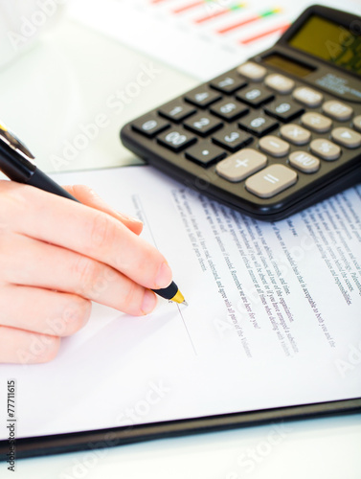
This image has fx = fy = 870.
From this photo, how wide is the calculator button near [241, 165]? [millimetres] Number only.
13
Give me the range from the camera to the calculator button near [241, 165]. [millimetres] Number only.
445
Between the black pen barrel near [48, 185] and the calculator button near [241, 165], how far is it? [millimetres] Number only.
116
How long is the calculator button near [241, 165] please? [millimetres] Number only.
26
